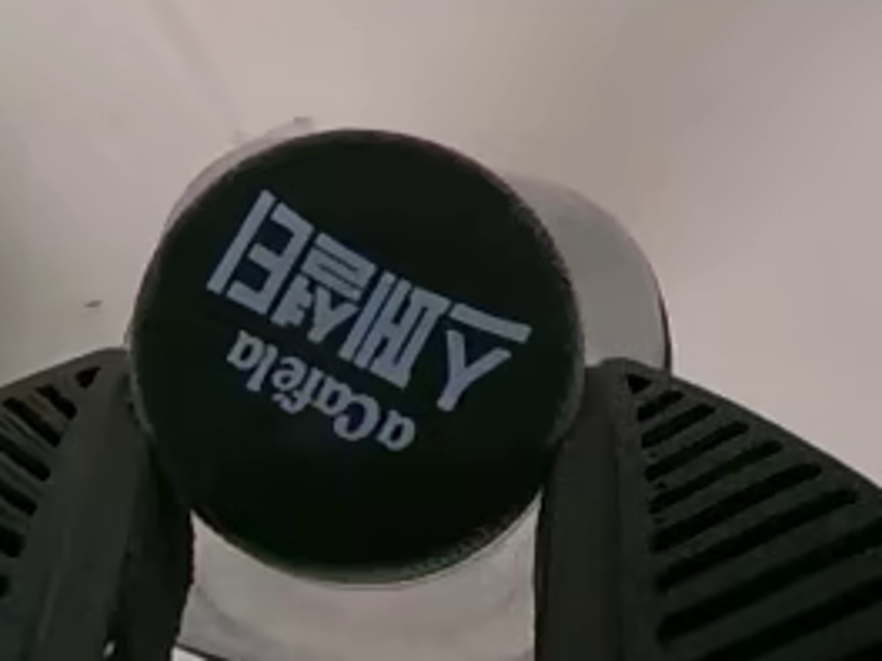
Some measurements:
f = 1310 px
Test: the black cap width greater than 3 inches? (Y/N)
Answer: N.
